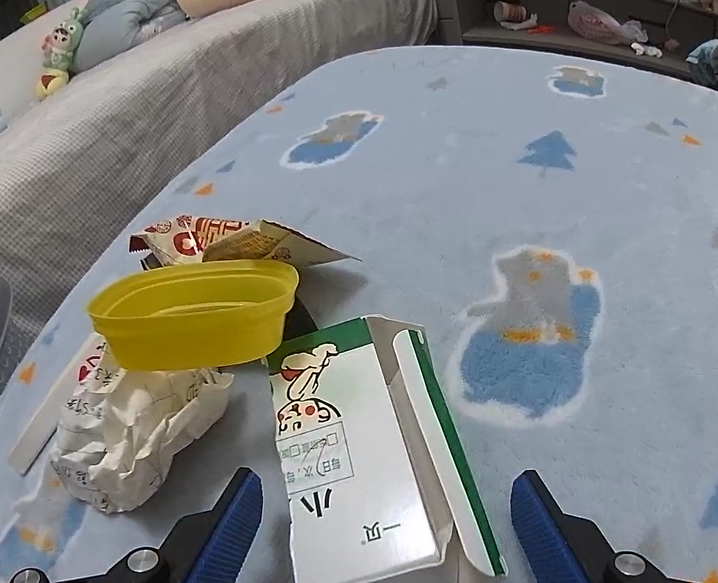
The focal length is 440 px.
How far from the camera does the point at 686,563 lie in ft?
0.270

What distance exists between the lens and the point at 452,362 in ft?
0.499

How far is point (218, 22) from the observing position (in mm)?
684

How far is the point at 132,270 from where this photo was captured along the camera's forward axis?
246 mm

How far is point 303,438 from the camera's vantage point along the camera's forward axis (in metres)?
0.115

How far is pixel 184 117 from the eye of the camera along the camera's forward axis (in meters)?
0.587

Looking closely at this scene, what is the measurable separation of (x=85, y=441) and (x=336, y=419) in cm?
9.5

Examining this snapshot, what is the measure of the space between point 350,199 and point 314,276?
2.40 inches

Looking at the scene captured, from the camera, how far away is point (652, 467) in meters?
0.107

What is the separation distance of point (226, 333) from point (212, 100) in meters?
0.633

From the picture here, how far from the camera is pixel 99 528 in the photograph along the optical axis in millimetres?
131

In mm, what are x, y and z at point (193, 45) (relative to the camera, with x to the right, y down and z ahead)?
(-269, -408, 589)

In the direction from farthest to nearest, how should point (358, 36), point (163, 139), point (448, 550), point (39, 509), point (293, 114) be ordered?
point (358, 36) > point (163, 139) > point (293, 114) > point (39, 509) > point (448, 550)

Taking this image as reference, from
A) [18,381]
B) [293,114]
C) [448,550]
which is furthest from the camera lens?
[293,114]

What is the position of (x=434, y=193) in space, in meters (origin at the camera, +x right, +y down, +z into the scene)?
(0.040, -0.053, 0.227)

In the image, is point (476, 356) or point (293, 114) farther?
point (293, 114)

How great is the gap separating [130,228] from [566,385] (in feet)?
0.967

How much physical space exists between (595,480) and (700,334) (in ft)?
0.269

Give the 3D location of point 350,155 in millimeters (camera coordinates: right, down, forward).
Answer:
(-6, -90, 277)

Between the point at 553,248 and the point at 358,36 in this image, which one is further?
the point at 358,36

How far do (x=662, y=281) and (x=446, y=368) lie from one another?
107mm

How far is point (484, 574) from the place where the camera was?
0.078 m

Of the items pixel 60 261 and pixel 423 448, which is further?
pixel 60 261
